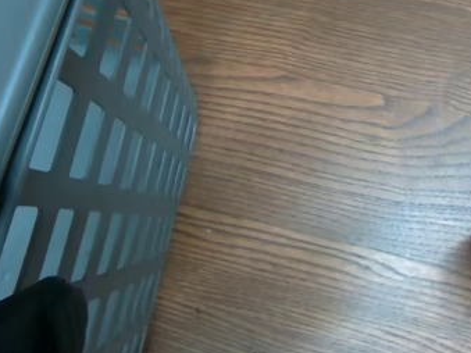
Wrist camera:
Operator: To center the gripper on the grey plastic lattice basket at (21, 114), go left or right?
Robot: left
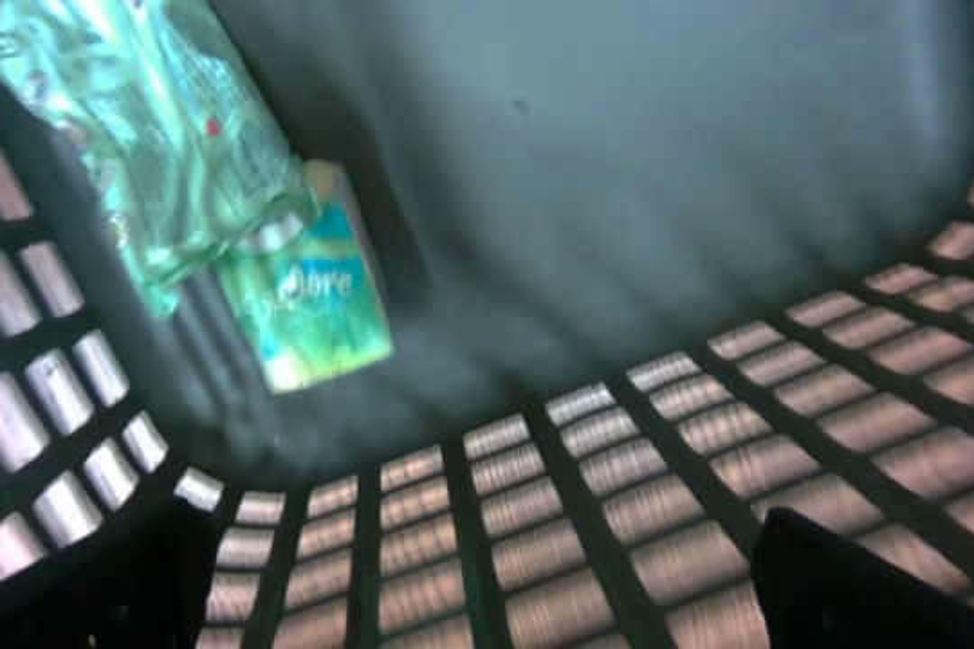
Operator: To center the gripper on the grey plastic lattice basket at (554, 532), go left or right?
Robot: right
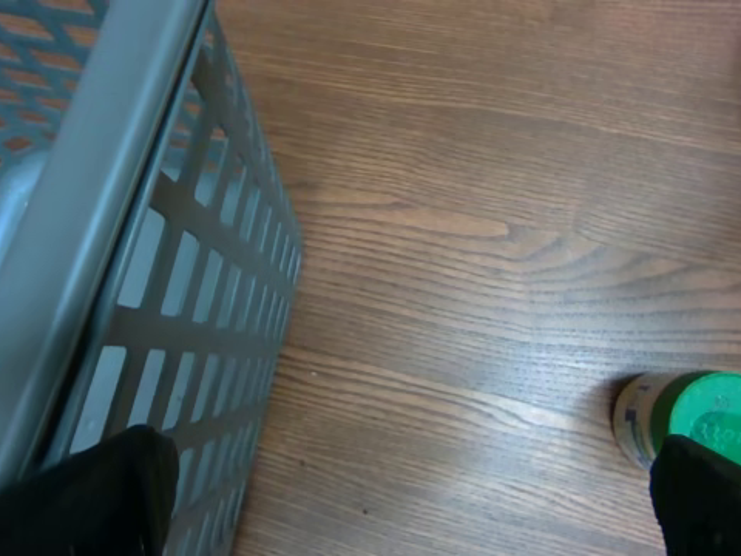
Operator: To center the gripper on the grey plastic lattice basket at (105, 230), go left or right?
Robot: left
